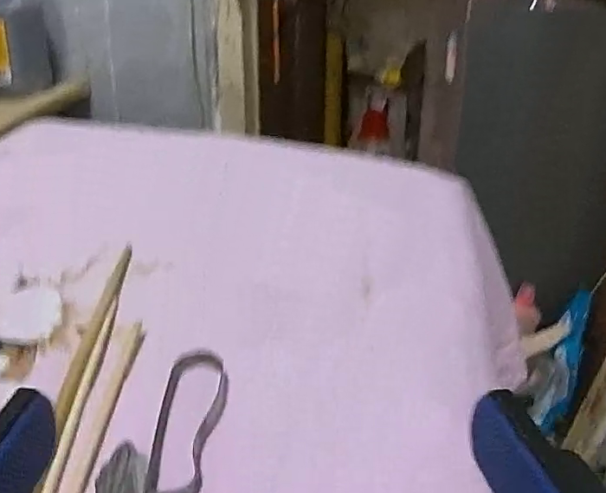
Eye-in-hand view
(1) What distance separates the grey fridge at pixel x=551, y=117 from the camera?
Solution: Approx. 999 mm
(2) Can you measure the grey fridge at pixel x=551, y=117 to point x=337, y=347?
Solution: Approx. 946 mm
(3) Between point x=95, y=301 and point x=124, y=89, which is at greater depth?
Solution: Point x=124, y=89
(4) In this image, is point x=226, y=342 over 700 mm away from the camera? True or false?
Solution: False
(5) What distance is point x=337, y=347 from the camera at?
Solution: Approx. 260 mm
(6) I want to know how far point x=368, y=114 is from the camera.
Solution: Approx. 1639 mm
